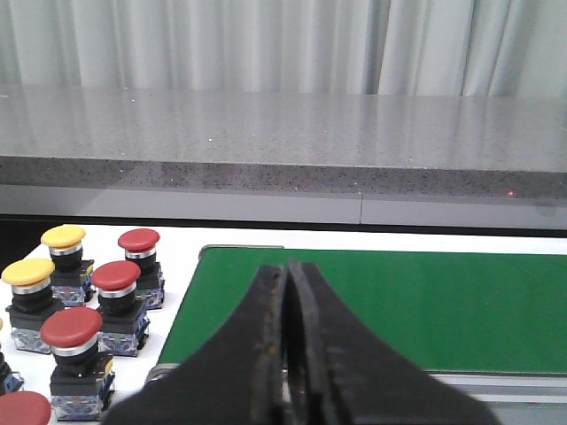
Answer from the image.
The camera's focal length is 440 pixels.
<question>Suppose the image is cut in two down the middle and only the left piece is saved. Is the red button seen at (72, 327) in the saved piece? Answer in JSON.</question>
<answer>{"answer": "yes"}</answer>
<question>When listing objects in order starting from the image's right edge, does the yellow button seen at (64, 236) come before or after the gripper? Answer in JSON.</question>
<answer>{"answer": "after"}</answer>
